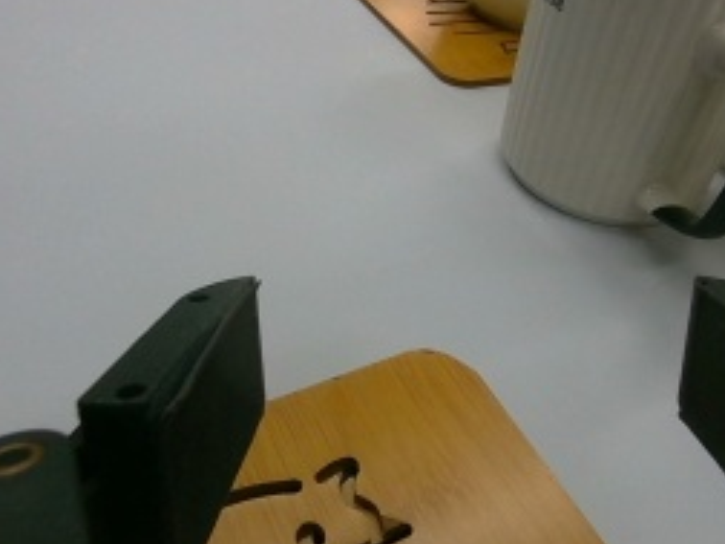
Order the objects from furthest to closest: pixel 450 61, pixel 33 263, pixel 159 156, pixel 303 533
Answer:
pixel 450 61 → pixel 159 156 → pixel 33 263 → pixel 303 533

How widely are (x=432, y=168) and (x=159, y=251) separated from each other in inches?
4.30

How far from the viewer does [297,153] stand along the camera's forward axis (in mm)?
250

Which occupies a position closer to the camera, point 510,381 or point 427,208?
point 510,381

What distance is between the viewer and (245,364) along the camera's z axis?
94mm

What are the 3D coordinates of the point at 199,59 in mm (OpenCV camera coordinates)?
(-76, -101, 303)

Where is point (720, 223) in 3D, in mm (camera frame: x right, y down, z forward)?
(109, -15, 179)

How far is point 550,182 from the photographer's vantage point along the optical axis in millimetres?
226

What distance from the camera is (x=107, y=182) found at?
0.748 ft

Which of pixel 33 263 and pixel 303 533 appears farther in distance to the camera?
pixel 33 263

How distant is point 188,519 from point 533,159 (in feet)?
0.626

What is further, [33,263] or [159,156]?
[159,156]

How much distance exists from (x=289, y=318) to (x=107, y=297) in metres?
0.053

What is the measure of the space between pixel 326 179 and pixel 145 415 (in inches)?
7.07

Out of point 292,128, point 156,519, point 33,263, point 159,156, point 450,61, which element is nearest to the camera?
point 156,519

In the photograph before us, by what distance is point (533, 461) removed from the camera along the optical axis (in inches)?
5.73

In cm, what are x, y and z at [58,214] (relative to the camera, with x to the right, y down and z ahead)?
(-9.9, -1.9, 21.3)

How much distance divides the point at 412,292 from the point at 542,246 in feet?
0.181

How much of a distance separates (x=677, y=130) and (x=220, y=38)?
0.226 m

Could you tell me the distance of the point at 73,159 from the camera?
236mm

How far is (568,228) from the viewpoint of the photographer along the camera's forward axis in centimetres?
22.7

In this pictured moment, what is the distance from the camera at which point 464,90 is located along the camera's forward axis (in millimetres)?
301

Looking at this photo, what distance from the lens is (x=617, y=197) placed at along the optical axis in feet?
0.705
